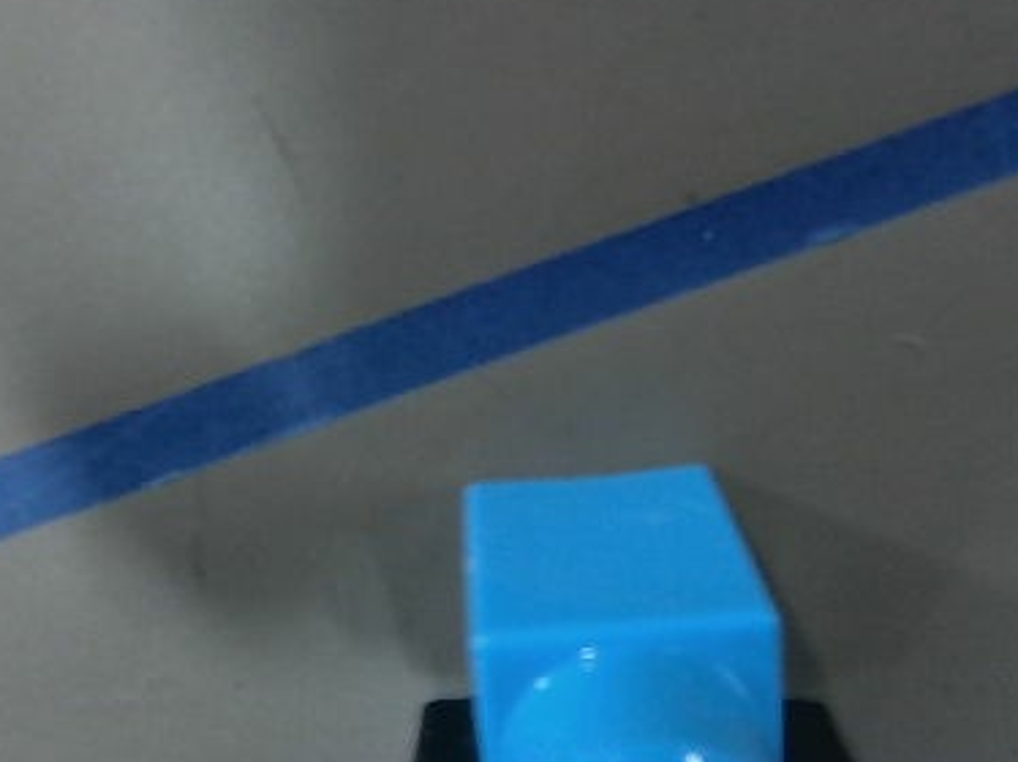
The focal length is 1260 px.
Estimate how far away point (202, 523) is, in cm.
16.1
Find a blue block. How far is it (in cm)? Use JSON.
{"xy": [627, 627], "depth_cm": 12.6}
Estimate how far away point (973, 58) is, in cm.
14.8
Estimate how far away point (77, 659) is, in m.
0.165
